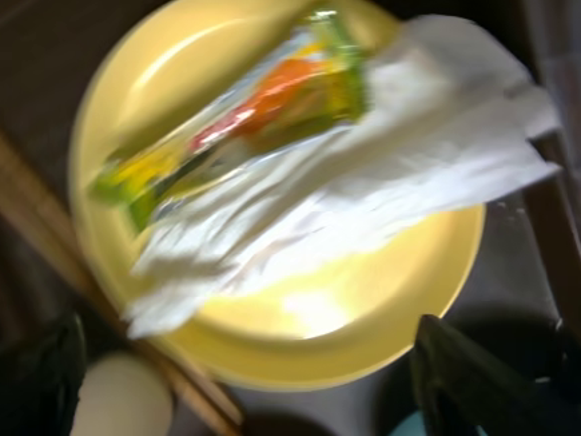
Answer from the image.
Query: what sideways move puts the gripper in line with the white napkin near (x=436, y=155), in cm?
Result: 6.9 centimetres right
Query: After going 5 centimetres forward, am I still short of the plate near (x=302, y=336)? Answer yes or no.
Result: yes
Query: How far does the hand have to reach forward to get level with the white napkin near (x=436, y=155), in cm?
Result: 7.6 centimetres
